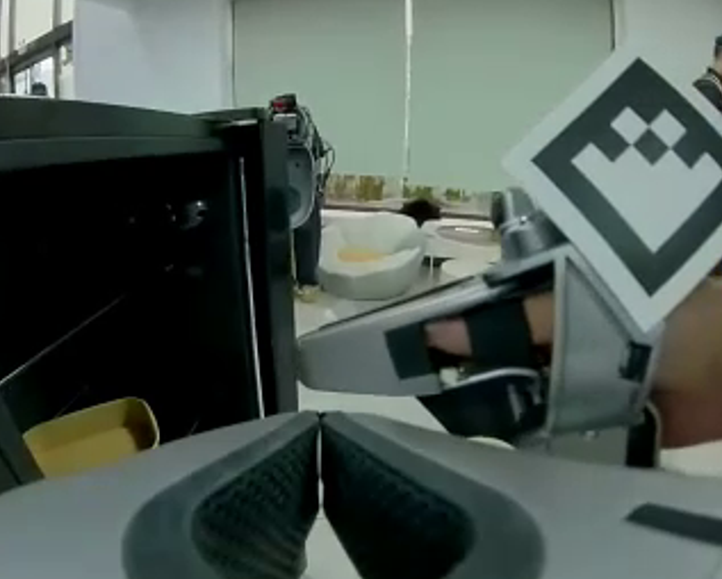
- Tell me the distance between the camera and the spot at (263, 374). A rough figure will do.
- The camera is 494 millimetres from the spot at (263, 374).
- what is distance between the container near (94, 436) and the spot at (395, 267)
A rough figure will do.
- The distance is about 2093 millimetres.
- Tell me which of the spot at (251, 372) and the spot at (208, 149) sits nearer to the lens.
- Looks like the spot at (208, 149).
- What's the range from the camera to the container near (94, 436)? A rough figure will do.
- Roughly 352 millimetres.
- Tell me the depth offset from the spot at (306, 354) to the spot at (595, 49). A rough figure will do.
- My estimate is 2122 millimetres.
- Checking: how far is the spot at (565, 135) from my camera right now? A rough figure will do.
- 91 millimetres from the camera.
